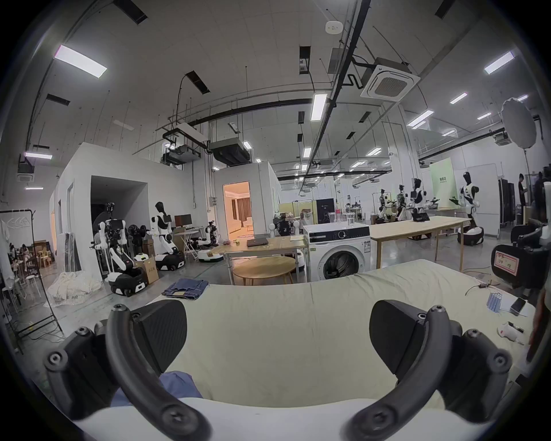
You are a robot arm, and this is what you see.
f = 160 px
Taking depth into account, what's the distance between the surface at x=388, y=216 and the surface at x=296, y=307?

19.9 feet.

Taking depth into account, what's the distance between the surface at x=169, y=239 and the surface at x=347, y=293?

12.3 feet.

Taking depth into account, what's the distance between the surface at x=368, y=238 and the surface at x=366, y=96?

10.3 feet.

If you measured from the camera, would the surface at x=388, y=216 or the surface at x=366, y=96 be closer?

The surface at x=366, y=96.

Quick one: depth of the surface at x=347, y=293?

2.6 feet.

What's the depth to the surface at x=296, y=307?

2.4 feet.

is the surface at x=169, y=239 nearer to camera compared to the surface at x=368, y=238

No.

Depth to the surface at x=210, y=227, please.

11.9 feet.

